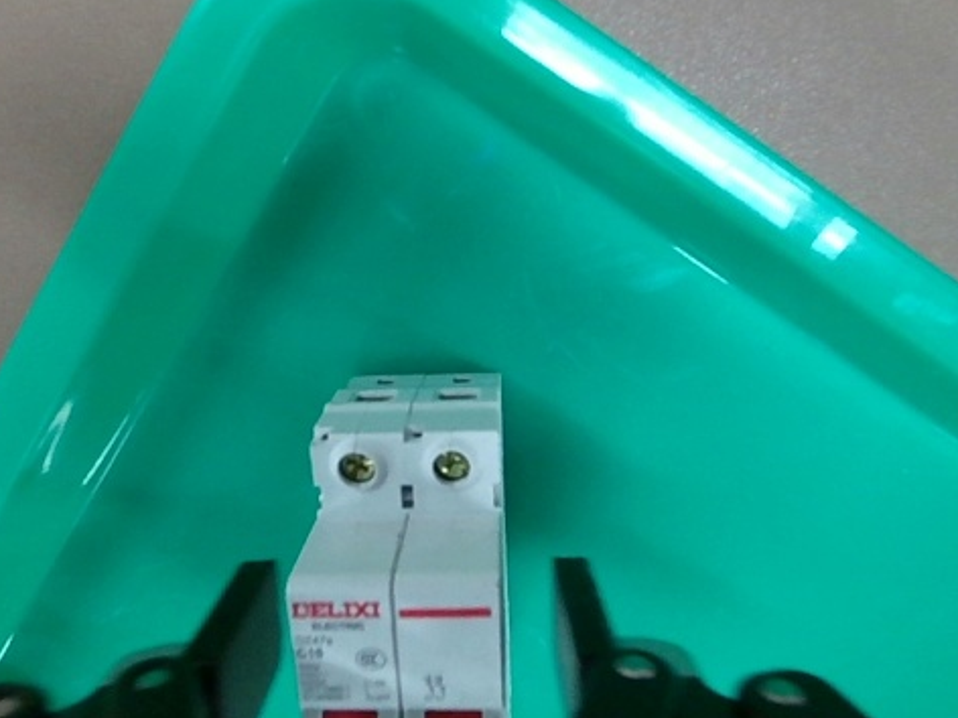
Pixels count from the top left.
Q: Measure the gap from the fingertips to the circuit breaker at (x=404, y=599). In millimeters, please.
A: approx. 34 millimeters
